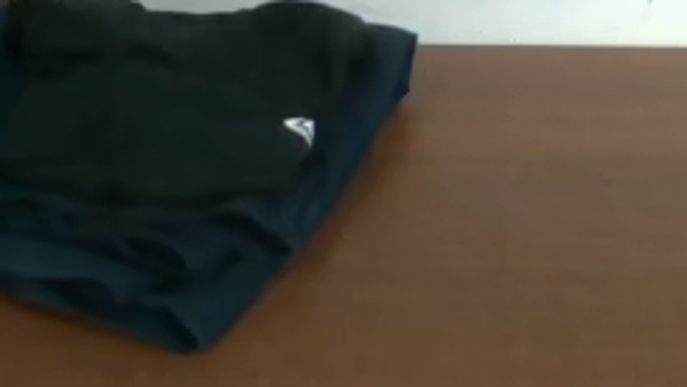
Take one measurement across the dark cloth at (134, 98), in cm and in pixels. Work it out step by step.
Physical size ≈ 14.9 cm
Opposite edges: (19, 90), (327, 112)
Apparent size = √((327 − 19)² + (112 − 90)²) = 309 px
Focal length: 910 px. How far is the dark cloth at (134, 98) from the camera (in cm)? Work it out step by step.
Depth = focal length × physical size ÷ apparent size = 910 × 14.9 ÷ 309 = 43.9 cm
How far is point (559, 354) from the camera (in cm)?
35.9
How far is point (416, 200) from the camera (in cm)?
45.6
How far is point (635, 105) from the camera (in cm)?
54.6
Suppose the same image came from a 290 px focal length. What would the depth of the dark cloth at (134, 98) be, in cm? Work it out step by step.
Depth = focal length × physical size ÷ apparent size = 290 × 14.9 ÷ 309 = 14.0 cm
